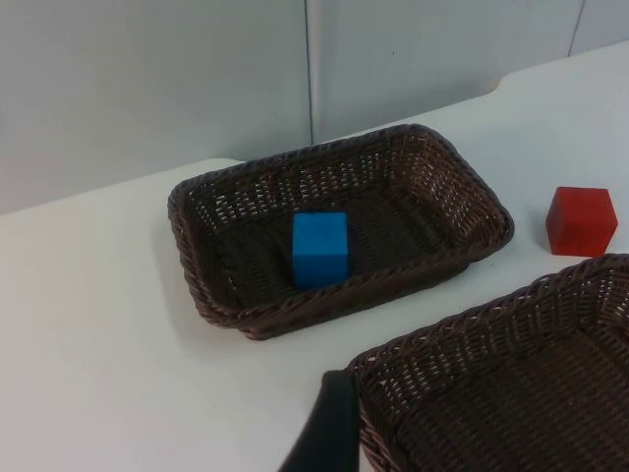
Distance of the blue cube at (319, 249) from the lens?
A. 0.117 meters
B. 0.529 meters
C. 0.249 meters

B

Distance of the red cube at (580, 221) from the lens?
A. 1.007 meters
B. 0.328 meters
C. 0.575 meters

C

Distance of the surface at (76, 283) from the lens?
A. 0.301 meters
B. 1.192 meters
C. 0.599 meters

C

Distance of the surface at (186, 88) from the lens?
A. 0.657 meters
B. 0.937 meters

A

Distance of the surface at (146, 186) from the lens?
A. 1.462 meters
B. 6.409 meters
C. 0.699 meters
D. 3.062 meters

C

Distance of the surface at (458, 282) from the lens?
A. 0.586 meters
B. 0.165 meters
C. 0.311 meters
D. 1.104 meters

A

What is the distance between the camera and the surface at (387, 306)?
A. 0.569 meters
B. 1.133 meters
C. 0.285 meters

A

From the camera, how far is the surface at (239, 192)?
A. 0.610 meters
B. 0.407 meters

A

